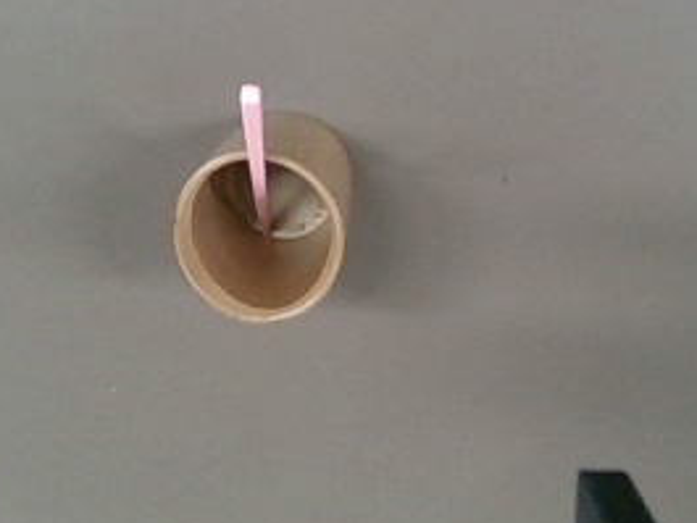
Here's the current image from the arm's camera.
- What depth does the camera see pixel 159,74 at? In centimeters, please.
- That's 57.8 centimeters.
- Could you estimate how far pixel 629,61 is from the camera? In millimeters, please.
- The camera is 565 millimeters from pixel 629,61.
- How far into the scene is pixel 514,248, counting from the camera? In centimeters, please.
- That's 60.2 centimeters.
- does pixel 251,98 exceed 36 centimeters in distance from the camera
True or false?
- true
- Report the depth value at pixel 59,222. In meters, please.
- Roughly 0.608 meters from the viewpoint.
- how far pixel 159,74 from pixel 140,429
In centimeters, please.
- Straight line: 22.2 centimeters.
